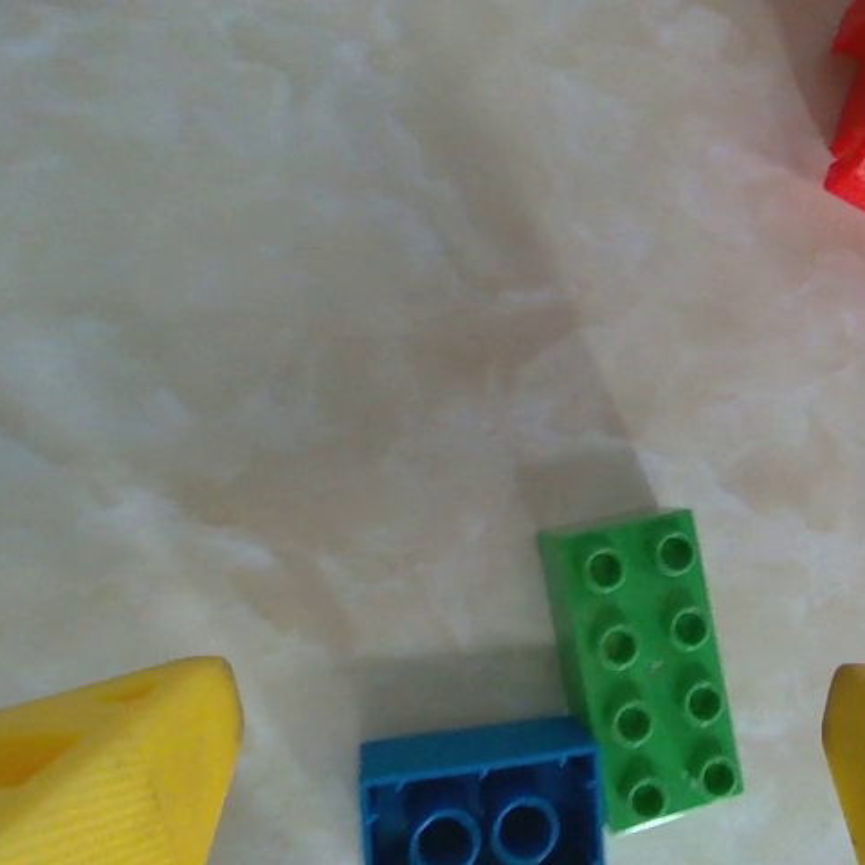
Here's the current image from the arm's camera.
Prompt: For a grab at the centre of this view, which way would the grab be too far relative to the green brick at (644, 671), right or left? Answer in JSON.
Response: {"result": "left"}

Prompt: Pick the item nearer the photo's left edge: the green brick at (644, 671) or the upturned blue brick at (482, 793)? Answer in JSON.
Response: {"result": "the upturned blue brick"}

